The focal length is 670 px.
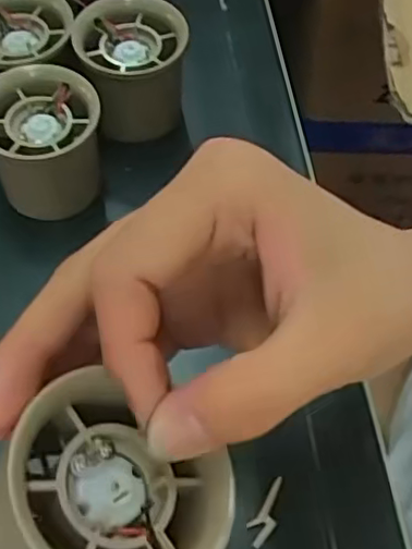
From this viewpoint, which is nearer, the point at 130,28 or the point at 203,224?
the point at 203,224

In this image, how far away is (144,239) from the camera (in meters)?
0.159

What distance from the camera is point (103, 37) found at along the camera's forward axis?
13.32 inches

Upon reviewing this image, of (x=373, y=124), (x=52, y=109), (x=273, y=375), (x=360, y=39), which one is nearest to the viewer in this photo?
(x=273, y=375)

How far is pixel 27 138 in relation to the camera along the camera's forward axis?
30.5 centimetres

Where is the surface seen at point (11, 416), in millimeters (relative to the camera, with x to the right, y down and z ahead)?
(-49, 36, 165)

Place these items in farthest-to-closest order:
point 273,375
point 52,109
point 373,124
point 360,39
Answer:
point 373,124
point 360,39
point 52,109
point 273,375

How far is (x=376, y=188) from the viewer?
0.586 m

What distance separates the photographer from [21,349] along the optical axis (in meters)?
0.168

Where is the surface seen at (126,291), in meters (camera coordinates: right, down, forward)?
(-0.019, 0.004, 0.158)

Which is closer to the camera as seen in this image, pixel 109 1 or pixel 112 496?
pixel 112 496

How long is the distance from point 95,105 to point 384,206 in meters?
0.367

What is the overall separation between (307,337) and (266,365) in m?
0.013

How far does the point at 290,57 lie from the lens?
451 mm

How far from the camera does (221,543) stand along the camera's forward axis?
0.525 ft

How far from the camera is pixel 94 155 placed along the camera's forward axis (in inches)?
12.38

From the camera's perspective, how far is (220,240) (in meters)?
0.167

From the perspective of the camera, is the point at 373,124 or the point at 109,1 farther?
the point at 373,124

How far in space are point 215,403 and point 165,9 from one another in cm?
25.0

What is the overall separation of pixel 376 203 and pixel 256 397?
477mm

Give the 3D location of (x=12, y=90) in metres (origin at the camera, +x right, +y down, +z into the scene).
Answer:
(-0.091, -0.086, 0.312)

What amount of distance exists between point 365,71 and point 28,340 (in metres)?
0.372

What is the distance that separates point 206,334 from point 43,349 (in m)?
0.055
